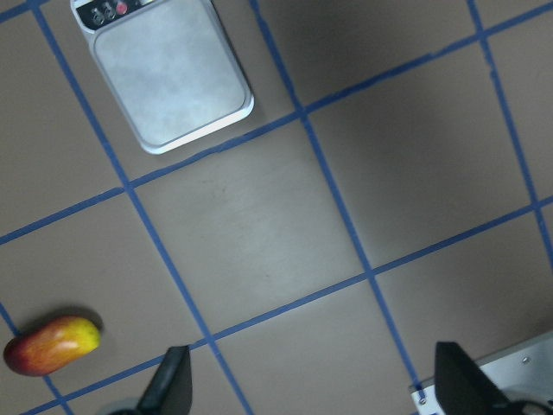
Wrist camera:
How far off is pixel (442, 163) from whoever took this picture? About 0.515 m.
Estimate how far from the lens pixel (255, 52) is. Looks like 0.476 m.
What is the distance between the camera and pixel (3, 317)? It's about 0.530 m away.
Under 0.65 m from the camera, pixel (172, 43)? yes
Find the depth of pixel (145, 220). Estimated at 0.512 m.
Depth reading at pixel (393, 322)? The depth is 0.557 m.
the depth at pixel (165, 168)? Maybe 0.500 m.
